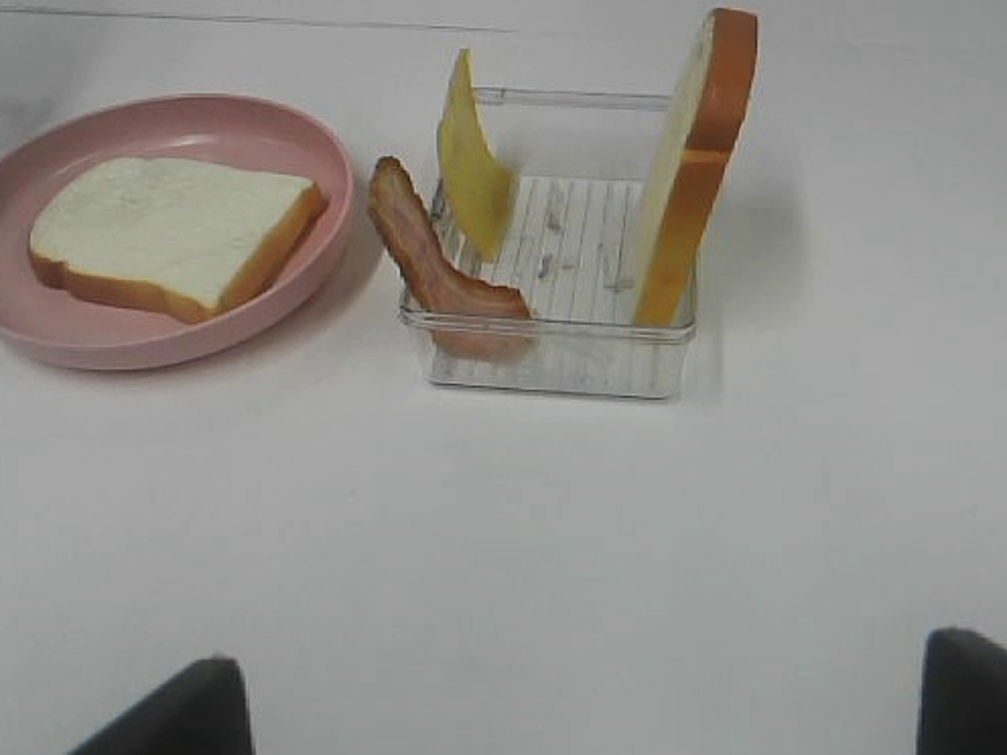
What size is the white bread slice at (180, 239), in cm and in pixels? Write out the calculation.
True size ≈ 13.3 cm
Edges: (37, 217), (287, 256)
Apparent size = √((287 - 37)² + (256 - 217)²) = 253 px
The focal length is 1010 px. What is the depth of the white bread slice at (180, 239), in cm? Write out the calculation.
Depth = focal length × true size / apparent size = 1010 × 13.3 / 253 = 53.1 cm
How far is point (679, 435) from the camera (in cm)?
46.7
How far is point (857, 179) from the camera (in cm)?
58.9
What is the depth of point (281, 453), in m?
0.461
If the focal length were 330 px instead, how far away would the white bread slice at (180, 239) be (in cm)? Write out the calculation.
Depth = focal length × true size / apparent size = 330 × 13.3 / 253 = 17.3 cm
